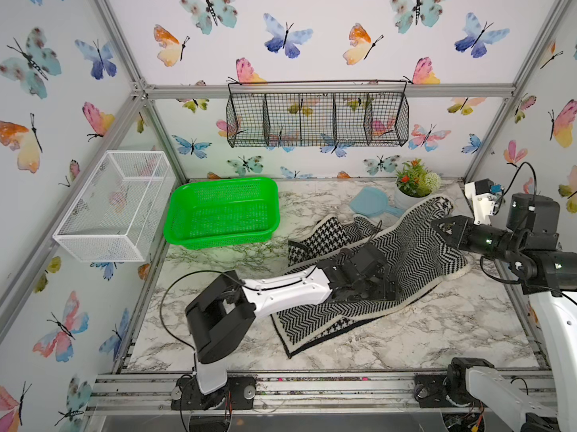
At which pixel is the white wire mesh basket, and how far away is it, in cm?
(127, 195), 92.2 cm
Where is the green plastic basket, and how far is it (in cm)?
(204, 213), 112.3 cm
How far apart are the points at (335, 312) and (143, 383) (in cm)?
53.8
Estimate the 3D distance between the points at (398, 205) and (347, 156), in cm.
28.3
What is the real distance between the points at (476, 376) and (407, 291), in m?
0.26
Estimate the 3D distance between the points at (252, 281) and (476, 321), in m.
0.72
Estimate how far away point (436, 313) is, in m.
0.89
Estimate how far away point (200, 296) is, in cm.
49.5
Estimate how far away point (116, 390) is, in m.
0.76
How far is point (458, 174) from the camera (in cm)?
125.6
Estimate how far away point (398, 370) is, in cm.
80.1
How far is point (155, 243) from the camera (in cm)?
108.2
